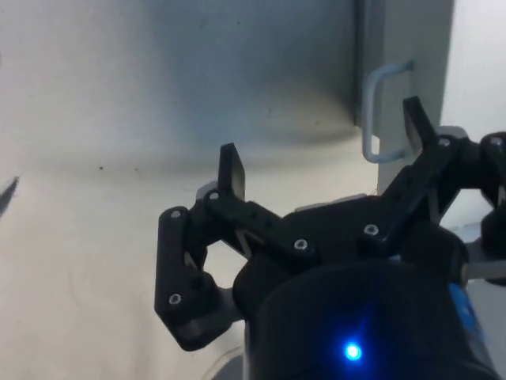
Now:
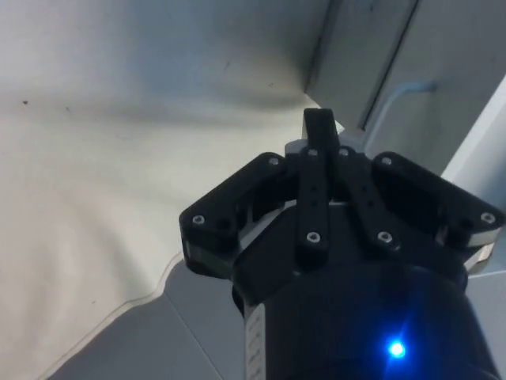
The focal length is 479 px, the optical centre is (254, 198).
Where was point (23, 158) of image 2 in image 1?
[107, 216]
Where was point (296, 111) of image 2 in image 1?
[349, 141]
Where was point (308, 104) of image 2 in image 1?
[358, 135]
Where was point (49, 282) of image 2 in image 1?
[147, 333]
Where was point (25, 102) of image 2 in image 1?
[101, 167]
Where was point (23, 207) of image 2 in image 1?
[114, 261]
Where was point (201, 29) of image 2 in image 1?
[237, 83]
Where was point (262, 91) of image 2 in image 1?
[309, 129]
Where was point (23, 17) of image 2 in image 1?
[88, 97]
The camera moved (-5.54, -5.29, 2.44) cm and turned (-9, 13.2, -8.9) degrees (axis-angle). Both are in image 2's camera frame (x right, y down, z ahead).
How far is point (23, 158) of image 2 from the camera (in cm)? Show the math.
In image 1: (107, 216)
Lens distortion: small
Corrected for the turn = (107, 216) rotated by (9, -13.2, 8.9) degrees = (-23, 103)
Shift in y = 103 - 158 = -55 px
Pixels from centre = 103 - 198 = -95 px
Depth = (focal length * move down - pixels from centre * move ahead) / shift = (479 * (-5.29) - (-95) * 2.44) / (-55) = (-2533.91 - (-231.8)) / (-55) = -2302.11 / (-55) = 41.9 cm
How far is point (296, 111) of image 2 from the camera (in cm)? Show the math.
In image 1: (349, 141)
Lens distortion: small
Corrected for the turn = (349, 141) rotated by (9, -13.2, 8.9) degrees = (252, 72)
Shift in x = 252 - 296 = -44 px
Pixels from centre = 252 - 254 = -2 px
Depth = (focal length * move right - pixels from centre * move ahead) / shift = (479 * (-5.54) - (-2) * 2.44) / (-44) = (-2653.66 - (-4.88)) / (-44) = -2648.78 / (-44) = 60.2 cm
